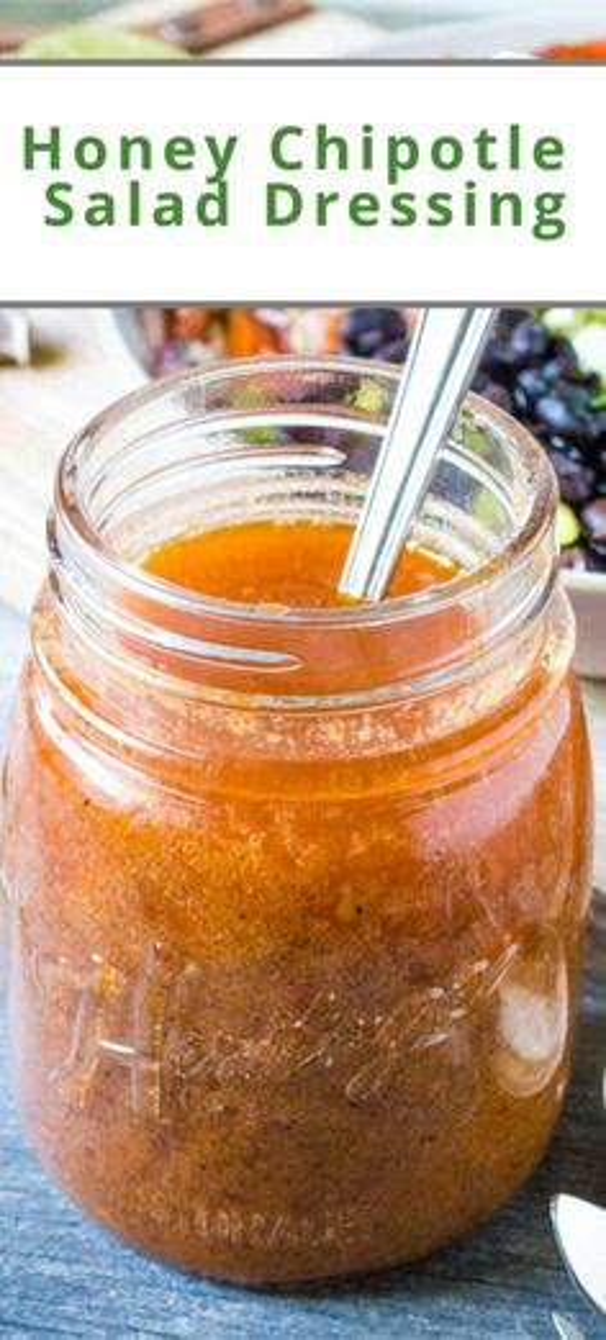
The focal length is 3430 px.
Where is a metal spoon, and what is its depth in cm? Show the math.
Pixel: (414, 442)
Opposite edges: (358, 596), (463, 309)
Apparent span = sqrt((463 - 358)^2 + (596 - 309)^2) = 306 px
Physical span: about 4.3 cm
Depth = focal length * physical span / apparent span = 3430 * 4.3 / 306 = 48.2 cm
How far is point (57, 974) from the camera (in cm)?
49.8
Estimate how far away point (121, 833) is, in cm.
48.0
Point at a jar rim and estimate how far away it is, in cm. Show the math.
Pixel: (296, 617)
Opposite edges: (55, 499), (553, 509)
Apparent span = sqrt((553 - 55)^2 + (509 - 499)^2) = 498 px
Physical span: about 7.0 cm
Depth = focal length * physical span / apparent span = 3430 * 7.0 / 498 = 48.2 cm
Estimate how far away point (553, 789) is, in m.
0.493
